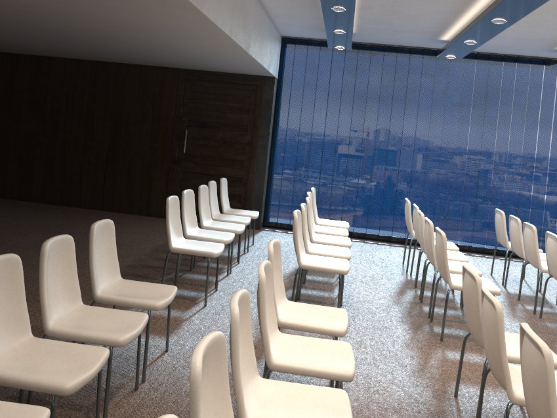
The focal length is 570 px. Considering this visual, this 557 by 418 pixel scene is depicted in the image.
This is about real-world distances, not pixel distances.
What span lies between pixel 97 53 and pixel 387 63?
446 cm

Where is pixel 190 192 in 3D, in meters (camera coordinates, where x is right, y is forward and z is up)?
(-0.93, 6.14, 0.18)

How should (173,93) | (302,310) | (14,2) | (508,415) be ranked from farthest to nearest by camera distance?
1. (173,93)
2. (14,2)
3. (302,310)
4. (508,415)

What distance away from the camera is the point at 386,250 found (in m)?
8.70

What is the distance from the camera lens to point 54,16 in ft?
16.9

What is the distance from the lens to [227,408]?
2.17m

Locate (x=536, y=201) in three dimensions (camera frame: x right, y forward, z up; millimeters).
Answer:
(3995, 8996, 132)

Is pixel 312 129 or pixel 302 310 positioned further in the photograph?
pixel 312 129

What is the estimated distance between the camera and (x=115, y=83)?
9.27 meters

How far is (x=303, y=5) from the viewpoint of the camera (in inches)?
264

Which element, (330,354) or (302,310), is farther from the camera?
(302,310)

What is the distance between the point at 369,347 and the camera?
185 inches

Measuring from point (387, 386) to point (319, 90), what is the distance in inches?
235

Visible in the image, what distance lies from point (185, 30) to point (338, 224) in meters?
3.58

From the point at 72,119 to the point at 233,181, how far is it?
2.90 metres

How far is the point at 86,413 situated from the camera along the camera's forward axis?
3.27 metres

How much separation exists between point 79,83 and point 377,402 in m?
7.55

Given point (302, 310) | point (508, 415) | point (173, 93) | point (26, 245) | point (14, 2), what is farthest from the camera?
point (173, 93)

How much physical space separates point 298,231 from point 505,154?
16.3 ft

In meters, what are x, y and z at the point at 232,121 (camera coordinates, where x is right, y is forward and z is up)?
(-0.74, 9.17, 1.41)

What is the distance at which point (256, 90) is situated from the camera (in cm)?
906

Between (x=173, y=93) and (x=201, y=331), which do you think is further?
(x=173, y=93)

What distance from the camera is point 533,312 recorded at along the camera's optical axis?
6.14 metres
